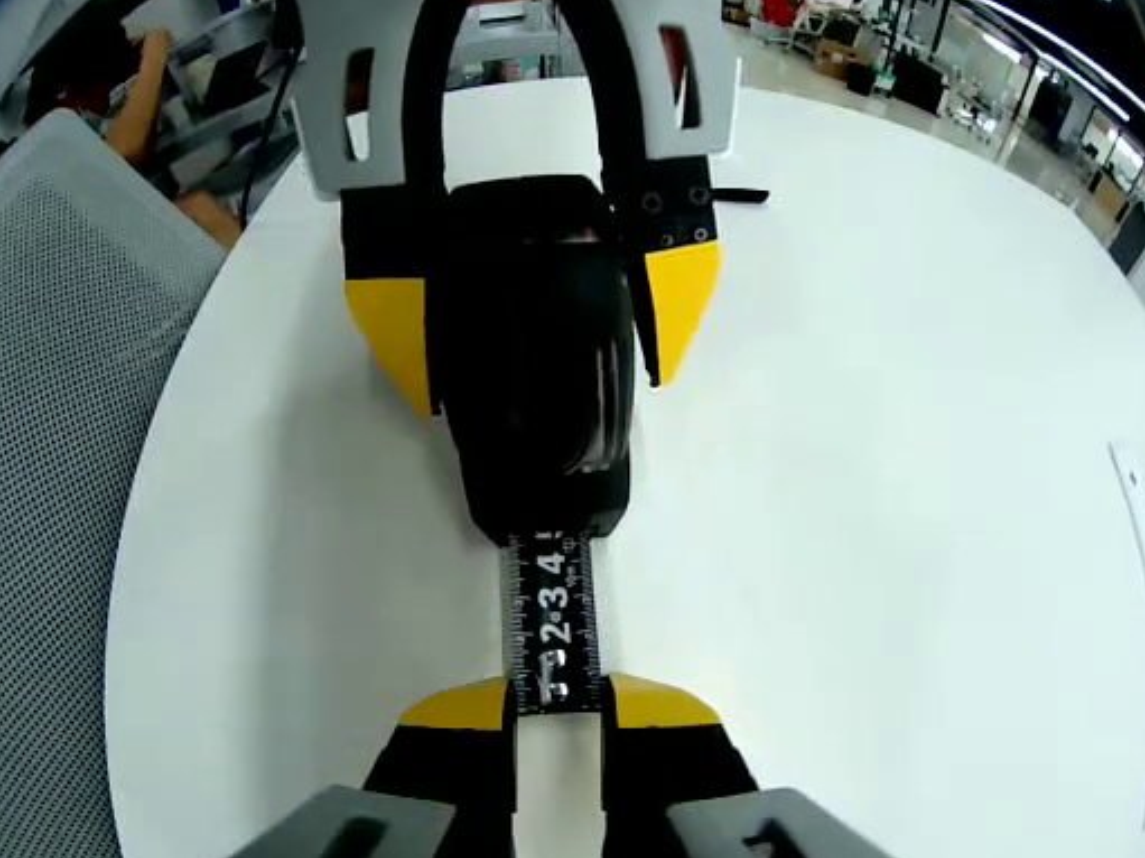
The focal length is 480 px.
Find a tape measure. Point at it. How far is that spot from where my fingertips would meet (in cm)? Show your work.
Where the fingertips would meet: at (574, 672), depth ~ 12.5 cm
Tape measure: at (552, 644), depth ~ 11.7 cm
Forward = object depth - fingertip depth = 11.7 - 12.5 = -0.8 cm
Right of the fingertips ~ -0.6 cm
Down from the fingertips ~ -1.3 cm
Total distance = sqrt(forward**2 + right**2 + down**2) = sqrt((-0.8)**2 + (-0.6)**2 + (-1.3)**2) = 1.6 cm
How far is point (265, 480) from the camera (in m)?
0.155
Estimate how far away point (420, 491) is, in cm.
15.1
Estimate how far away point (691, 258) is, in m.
0.104
